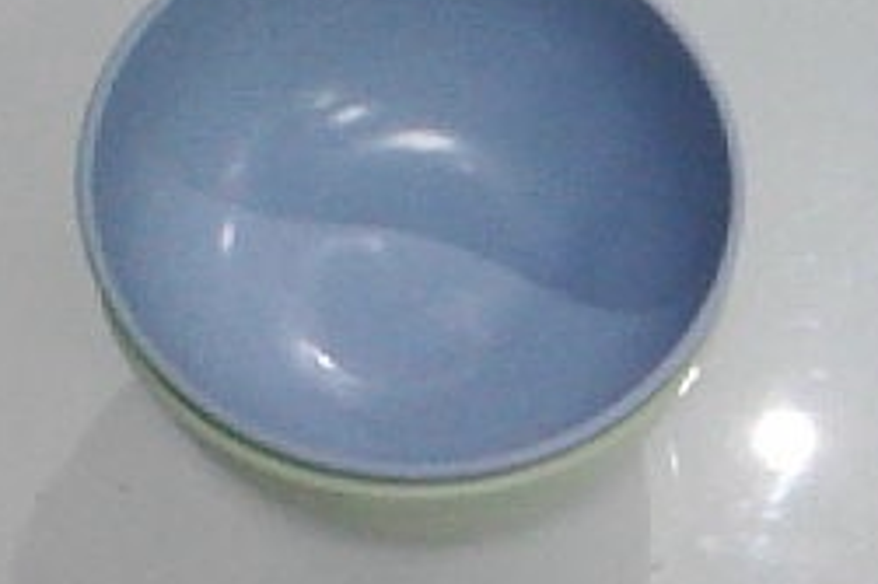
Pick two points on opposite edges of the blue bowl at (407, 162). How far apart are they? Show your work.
Physical size ≈ 13.3 cm
Edges: (78, 194), (732, 194)
Size in the image = 732 - 78 = 654 px
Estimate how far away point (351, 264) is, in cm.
40.1
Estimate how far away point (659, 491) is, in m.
0.395
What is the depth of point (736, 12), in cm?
47.5
